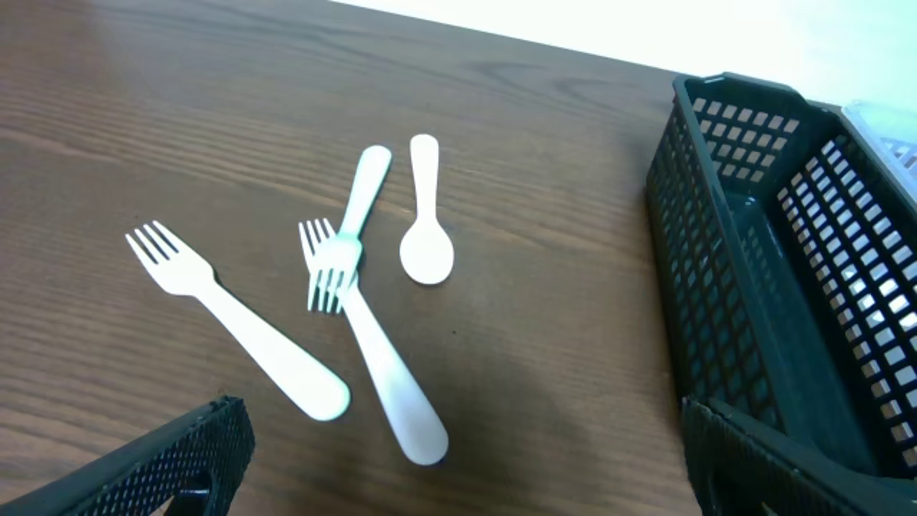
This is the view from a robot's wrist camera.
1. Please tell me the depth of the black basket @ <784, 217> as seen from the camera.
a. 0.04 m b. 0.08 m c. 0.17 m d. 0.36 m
d. 0.36 m
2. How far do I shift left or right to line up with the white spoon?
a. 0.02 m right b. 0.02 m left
b. 0.02 m left
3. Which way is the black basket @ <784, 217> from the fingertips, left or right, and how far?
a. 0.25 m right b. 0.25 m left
a. 0.25 m right
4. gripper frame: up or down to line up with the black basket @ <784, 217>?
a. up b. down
b. down
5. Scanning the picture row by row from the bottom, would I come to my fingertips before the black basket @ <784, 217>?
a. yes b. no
a. yes
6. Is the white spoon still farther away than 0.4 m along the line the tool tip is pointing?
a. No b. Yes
a. No
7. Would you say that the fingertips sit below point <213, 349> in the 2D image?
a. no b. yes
b. yes
